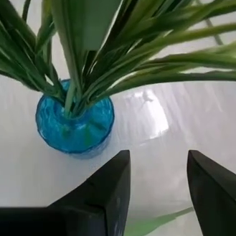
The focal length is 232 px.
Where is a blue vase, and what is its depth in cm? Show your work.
Pixel: (75, 124)
Edge pixels: (37, 123), (112, 126)
Apparent span = sqrt((112 - 37)^2 + (126 - 123)^2) = 75 px
Physical span ≈ 5.8 cm
Depth = focal length * physical span / apparent span = 232 * 5.8 / 75 = 17.9 cm
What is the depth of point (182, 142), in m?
0.279
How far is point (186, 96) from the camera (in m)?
0.293
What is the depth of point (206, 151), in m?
0.281
